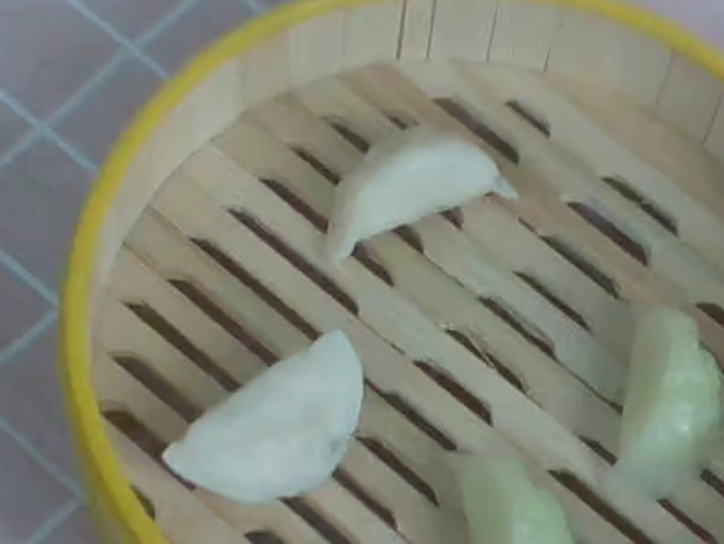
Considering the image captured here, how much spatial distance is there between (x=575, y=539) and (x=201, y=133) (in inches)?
6.43

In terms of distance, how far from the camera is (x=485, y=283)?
492 mm

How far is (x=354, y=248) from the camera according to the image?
502 millimetres

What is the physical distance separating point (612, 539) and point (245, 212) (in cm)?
14.7

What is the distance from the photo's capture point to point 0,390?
48.9cm

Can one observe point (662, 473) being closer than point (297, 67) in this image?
Yes

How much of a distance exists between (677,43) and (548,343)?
9.6 cm

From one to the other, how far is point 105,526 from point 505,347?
129 millimetres

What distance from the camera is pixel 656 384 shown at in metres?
0.46

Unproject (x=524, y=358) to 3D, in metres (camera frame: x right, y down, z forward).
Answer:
(0.047, 0.025, 0.483)

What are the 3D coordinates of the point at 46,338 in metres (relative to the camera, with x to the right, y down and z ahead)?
(-0.093, 0.020, 0.497)

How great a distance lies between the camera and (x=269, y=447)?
0.44 m

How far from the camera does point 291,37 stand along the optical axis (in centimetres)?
49.7

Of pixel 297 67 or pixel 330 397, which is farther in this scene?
pixel 297 67

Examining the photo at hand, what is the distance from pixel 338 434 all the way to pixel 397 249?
6.9 centimetres

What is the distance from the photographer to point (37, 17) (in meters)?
0.55

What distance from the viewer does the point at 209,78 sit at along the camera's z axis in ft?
1.59

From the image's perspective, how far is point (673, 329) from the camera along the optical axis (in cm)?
47.0

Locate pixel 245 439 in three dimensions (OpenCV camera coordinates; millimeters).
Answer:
(-31, 44, 442)

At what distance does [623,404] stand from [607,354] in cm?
1.8
